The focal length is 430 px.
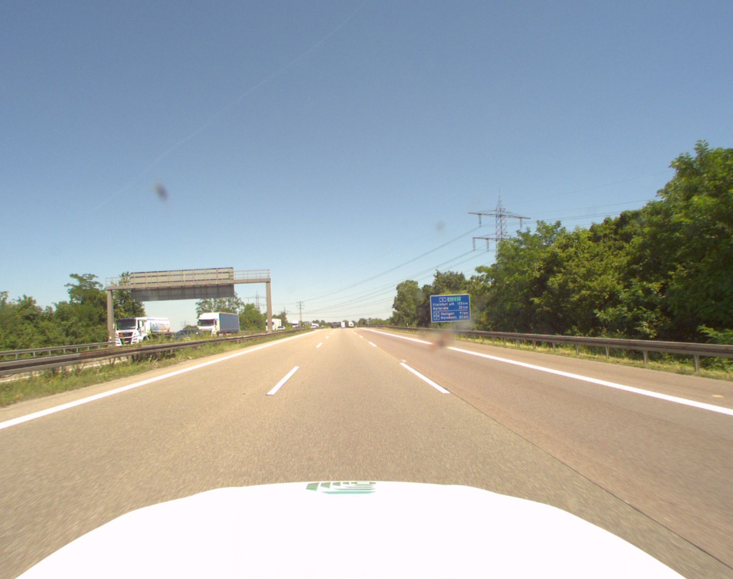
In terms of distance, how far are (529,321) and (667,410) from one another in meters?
26.0

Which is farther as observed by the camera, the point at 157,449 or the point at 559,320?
the point at 559,320

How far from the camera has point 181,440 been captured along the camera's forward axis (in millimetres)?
5369

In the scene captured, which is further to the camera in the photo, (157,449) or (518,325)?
(518,325)

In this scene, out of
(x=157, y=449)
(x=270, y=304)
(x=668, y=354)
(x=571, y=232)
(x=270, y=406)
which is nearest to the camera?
(x=157, y=449)

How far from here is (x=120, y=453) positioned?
4815 millimetres

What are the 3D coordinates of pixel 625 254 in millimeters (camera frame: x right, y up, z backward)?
(15659, 2001, -27765)

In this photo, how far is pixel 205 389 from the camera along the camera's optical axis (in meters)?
9.71

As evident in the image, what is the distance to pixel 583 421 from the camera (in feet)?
20.9

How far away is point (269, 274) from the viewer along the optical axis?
166ft

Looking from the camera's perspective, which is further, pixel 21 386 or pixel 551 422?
pixel 21 386

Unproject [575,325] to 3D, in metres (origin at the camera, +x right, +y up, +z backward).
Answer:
(12.61, -2.21, -27.28)

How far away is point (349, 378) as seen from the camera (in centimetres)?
1154

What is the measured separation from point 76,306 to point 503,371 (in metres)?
49.6

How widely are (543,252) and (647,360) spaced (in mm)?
19434

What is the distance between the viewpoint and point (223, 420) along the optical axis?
21.6 feet

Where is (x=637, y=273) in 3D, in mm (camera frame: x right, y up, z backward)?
(14841, 762, -25167)

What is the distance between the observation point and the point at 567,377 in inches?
438

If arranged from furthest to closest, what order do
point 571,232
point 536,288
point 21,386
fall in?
1. point 536,288
2. point 571,232
3. point 21,386

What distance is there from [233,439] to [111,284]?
61438 millimetres

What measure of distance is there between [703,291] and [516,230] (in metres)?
17.8

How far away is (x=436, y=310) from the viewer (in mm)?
50045

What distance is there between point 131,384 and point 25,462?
697 centimetres
